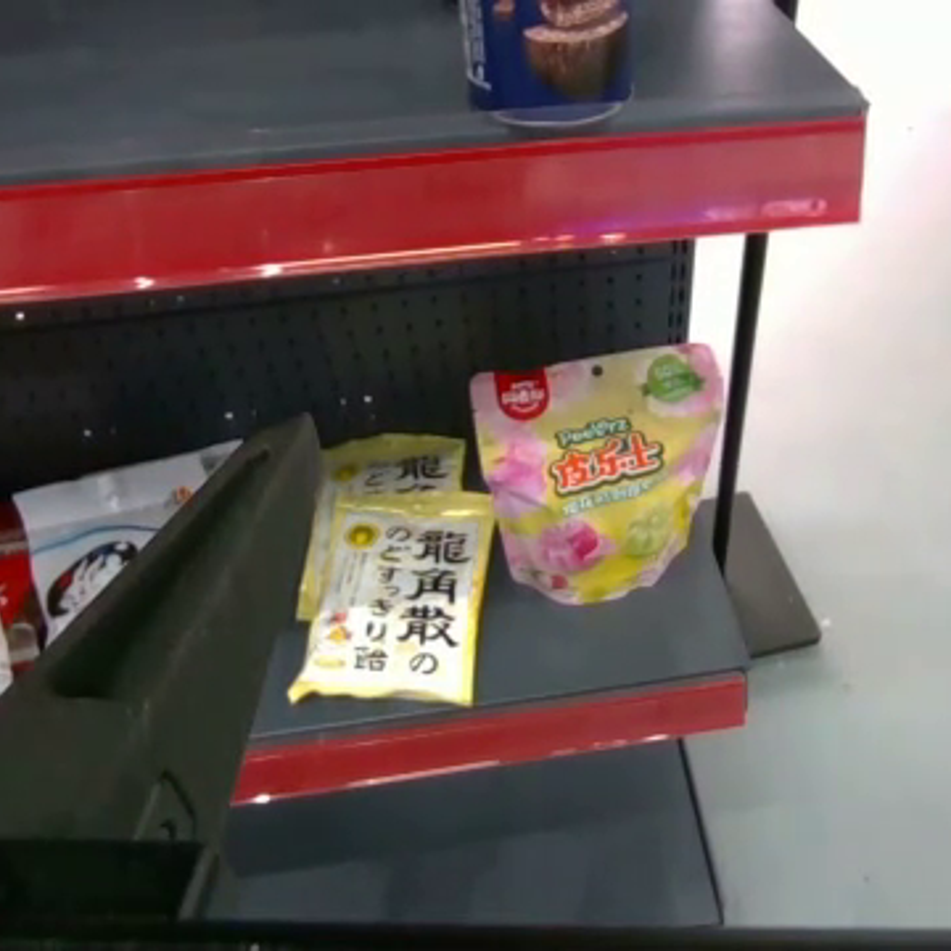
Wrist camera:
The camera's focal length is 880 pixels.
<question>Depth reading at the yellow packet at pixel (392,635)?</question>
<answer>64.8 centimeters, roughly.</answer>
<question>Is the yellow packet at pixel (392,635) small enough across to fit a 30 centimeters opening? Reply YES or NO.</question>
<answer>YES</answer>
